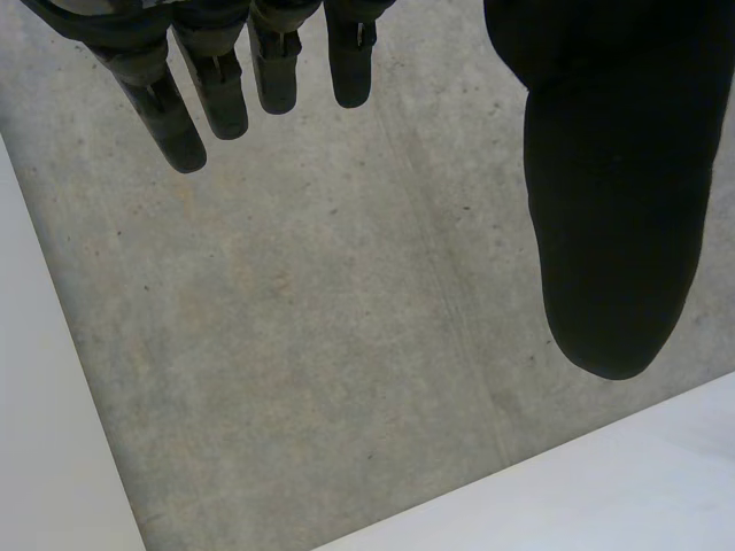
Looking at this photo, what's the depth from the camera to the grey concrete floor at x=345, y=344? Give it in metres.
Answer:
0.71 m.
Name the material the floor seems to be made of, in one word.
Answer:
Concrete
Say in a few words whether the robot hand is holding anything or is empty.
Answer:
Empty, holding nothing
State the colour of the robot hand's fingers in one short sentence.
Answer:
The fingers are black.
